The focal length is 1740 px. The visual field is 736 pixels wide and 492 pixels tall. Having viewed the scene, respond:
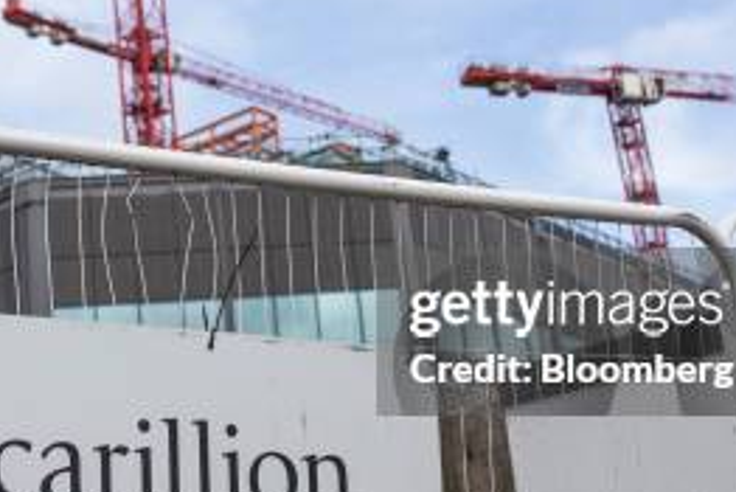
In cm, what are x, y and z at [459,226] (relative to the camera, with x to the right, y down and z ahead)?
(28, -6, 546)

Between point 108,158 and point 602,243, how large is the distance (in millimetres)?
1870

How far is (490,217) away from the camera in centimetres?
555

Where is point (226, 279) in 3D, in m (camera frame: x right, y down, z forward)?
(-0.42, 0.10, 5.14)

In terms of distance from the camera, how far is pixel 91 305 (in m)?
5.00

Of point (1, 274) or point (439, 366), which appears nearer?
point (1, 274)

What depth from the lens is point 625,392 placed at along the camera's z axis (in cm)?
567

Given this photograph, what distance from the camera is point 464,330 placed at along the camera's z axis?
217 inches

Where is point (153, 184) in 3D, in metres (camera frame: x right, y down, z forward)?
(-0.62, -0.18, 4.98)

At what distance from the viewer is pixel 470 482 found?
5068mm

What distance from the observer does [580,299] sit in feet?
19.2

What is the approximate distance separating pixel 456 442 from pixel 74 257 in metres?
1.42

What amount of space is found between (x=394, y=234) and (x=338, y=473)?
78 centimetres

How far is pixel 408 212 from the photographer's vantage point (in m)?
5.34

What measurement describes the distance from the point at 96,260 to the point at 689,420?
6.45 feet

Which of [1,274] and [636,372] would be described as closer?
[1,274]

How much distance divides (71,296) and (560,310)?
159 centimetres

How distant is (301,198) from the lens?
5.19m

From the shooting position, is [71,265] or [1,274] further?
[71,265]

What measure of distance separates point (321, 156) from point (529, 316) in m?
28.7

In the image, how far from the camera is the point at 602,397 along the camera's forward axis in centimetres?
564
